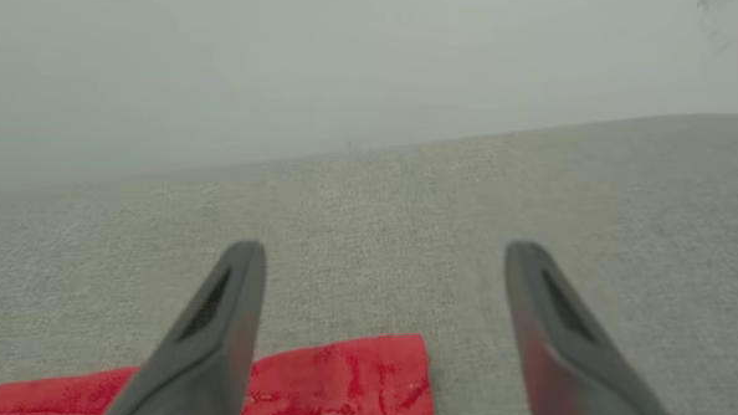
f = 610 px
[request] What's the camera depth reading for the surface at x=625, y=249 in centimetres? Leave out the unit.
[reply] 29.0
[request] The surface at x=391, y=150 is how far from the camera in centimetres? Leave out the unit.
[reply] 41.3
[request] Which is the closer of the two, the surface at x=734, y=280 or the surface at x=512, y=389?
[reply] surface at x=512, y=389
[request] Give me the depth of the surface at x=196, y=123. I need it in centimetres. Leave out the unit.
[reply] 59.8
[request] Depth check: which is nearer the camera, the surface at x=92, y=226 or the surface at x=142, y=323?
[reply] surface at x=142, y=323
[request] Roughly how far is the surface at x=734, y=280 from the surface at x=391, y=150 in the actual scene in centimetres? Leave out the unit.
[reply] 22.0
